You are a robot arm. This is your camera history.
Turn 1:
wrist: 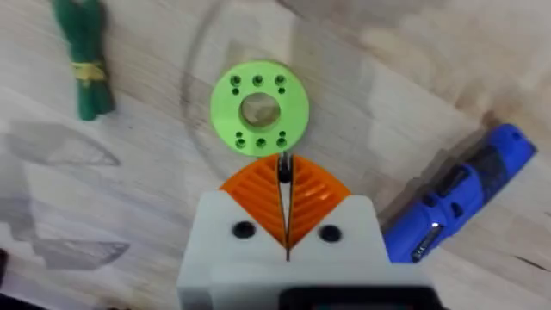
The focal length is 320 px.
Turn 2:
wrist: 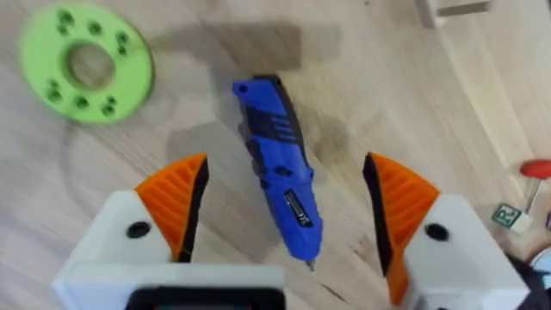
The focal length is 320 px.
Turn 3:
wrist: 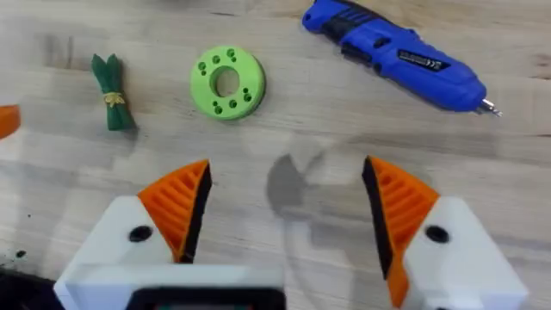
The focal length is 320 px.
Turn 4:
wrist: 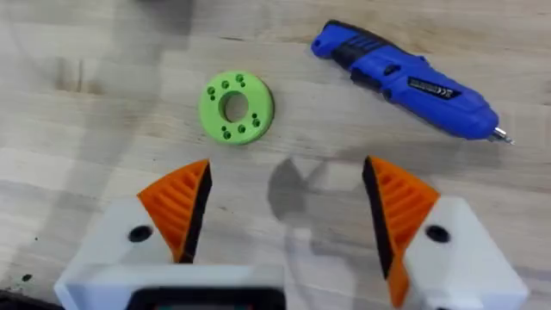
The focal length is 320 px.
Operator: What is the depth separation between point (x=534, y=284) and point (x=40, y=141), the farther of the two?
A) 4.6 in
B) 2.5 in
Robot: A
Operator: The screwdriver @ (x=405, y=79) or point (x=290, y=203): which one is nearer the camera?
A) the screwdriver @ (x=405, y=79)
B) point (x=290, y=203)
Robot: A
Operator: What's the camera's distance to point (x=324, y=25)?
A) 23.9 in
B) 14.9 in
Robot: B
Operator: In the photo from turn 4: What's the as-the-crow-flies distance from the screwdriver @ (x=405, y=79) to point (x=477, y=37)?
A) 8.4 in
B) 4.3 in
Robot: B
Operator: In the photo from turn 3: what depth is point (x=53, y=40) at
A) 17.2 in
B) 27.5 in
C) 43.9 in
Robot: A
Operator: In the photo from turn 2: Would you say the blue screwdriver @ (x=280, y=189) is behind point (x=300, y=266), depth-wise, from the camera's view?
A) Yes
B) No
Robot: B
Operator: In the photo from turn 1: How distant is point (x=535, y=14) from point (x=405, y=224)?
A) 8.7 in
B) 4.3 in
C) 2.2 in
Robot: A
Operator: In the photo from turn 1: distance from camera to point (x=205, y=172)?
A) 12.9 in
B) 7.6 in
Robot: A
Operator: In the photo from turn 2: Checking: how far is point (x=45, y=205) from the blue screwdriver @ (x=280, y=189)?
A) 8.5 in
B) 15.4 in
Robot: A
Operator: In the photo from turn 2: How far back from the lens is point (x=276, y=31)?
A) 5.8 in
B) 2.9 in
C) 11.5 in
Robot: C
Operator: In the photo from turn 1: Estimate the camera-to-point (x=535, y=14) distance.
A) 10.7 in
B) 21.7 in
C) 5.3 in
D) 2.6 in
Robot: A
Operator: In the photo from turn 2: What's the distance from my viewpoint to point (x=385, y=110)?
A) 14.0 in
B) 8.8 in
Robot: A
